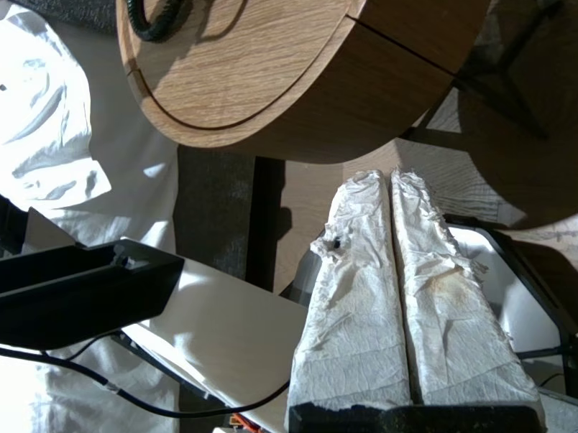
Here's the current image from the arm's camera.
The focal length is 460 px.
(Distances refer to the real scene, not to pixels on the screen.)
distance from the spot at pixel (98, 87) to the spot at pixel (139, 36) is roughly 35.3 cm
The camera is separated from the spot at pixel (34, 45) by 76.2 cm.
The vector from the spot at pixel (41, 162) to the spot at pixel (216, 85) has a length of 49.3 cm.
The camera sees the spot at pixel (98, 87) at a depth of 82.1 cm.
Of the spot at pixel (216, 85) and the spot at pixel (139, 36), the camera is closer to the spot at pixel (216, 85).
